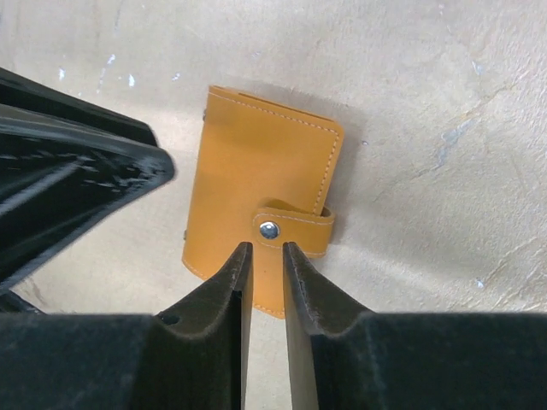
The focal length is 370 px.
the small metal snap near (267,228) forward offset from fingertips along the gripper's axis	2.2cm
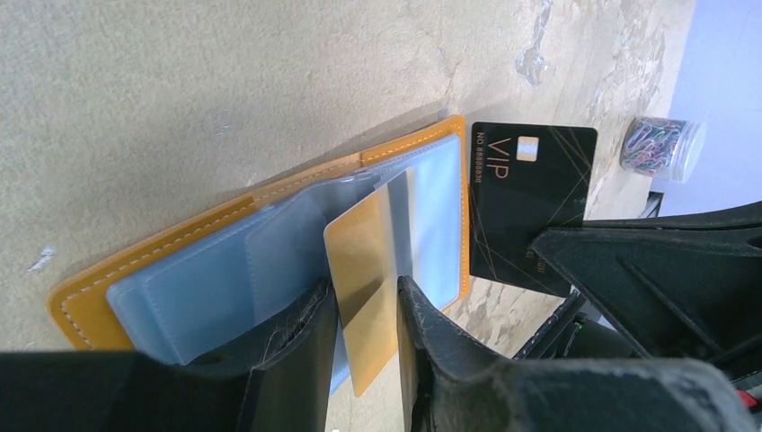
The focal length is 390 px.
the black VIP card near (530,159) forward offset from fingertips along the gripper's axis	5.6cm
